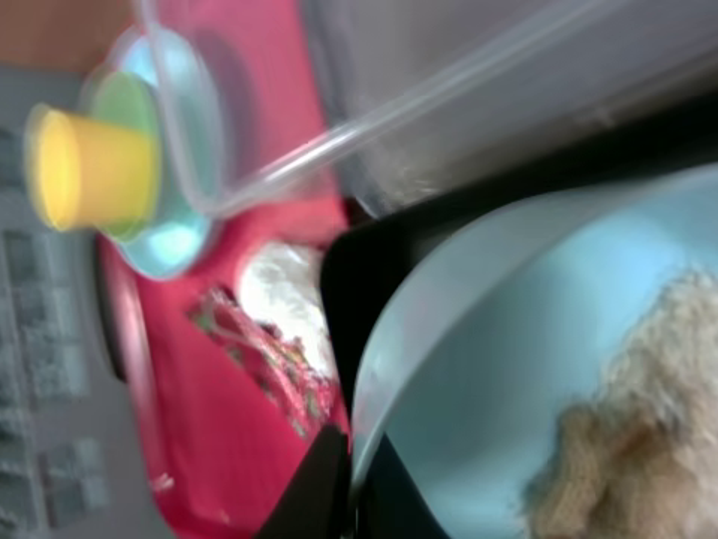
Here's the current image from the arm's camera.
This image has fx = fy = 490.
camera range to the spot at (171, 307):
40 cm.
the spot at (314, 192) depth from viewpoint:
28 cm.
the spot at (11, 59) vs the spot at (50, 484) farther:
The spot at (11, 59).
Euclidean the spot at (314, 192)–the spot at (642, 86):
17 cm.
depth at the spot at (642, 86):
17 cm.
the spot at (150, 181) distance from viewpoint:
32 cm.
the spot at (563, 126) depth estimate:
19 cm.
